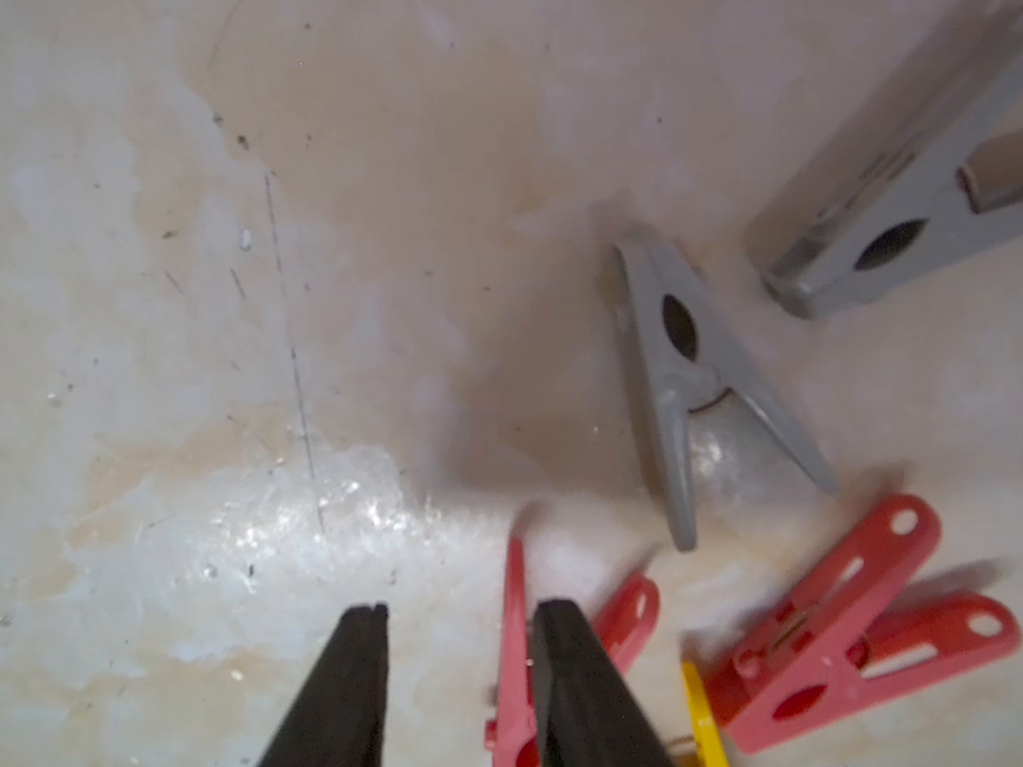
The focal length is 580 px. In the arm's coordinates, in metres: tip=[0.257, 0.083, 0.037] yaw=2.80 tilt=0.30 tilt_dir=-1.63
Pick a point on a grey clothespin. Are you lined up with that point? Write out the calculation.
Grey clothespin: at (693, 365)
Going straight down, the gripper lands at: (487, 551)
Offset right in the picture: about 0.035 m
Offset up in the picture: about 0.042 m
Picture right, in the arm's axes = (cos(yaw), sin(yaw)) = (cos(2.80), sin(2.80)) = (-0.942, 0.335)
Picture up, in the arm's axes = (-sin(yaw), cos(yaw)) = (-0.335, -0.942)
Move = offset right * picture right + offset up * picture up = 0.035 * (-0.942, 0.335) + 0.042 * (-0.335, -0.942) = (-0.047, -0.028) m
Target = tip + move = (0.257, 0.083) + (-0.047, -0.028) = (0.210, 0.055) m
Distance to move = sqrt((-0.047)^2 + (-0.028)^2) = 0.055 m
Lined up (within 0.02 m)? 0.055 >= 0.02, so no
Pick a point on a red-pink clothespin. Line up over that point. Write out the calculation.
Red-pink clothespin: at (624, 625)
Going straight down, the gripper lands at: (487, 551)
Offset right in the picture: about 0.027 m
Offset up in the picture: about -0.011 m
Picture right, in the arm's axes = (cos(yaw), sin(yaw)) = (cos(2.80), sin(2.80)) = (-0.942, 0.335)
Picture up, in the arm's axes = (-sin(yaw), cos(yaw)) = (-0.335, -0.942)
Move = offset right * picture right + offset up * picture up = 0.027 * (-0.942, 0.335) + (-0.011) * (-0.335, -0.942) = (-0.022, 0.019) m
Target = tip + move = (0.257, 0.083) + (-0.022, 0.019) = (0.235, 0.102) m
Distance to move = sqrt((-0.022)^2 + 0.019^2) = 0.029 m
Lined up before the move (within 0.02 m)? 0.029 >= 0.02, so no
